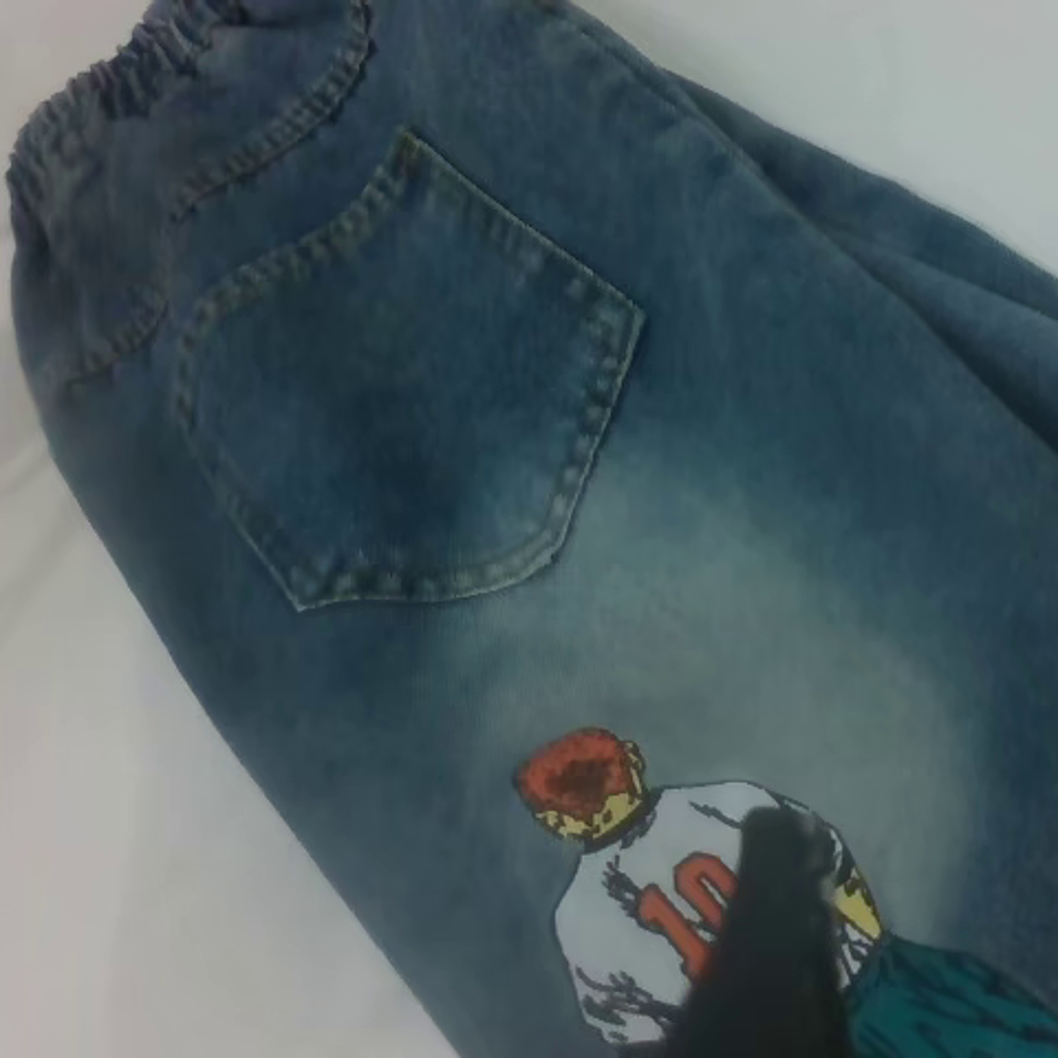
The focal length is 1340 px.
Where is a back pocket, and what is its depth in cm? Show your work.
Position in the image: (400, 384)
Edge pixels: (245, 537), (578, 262)
Size in the image = sqrt((578 - 245)^2 + (537 - 262)^2) = 432 px
True size ≈ 10.2 cm
Depth = focal length * true size / size in the image = 1340 * 10.2 / 432 = 31.6 cm
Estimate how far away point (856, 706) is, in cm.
26.1
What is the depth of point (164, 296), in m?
0.357
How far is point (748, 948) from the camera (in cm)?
9.8
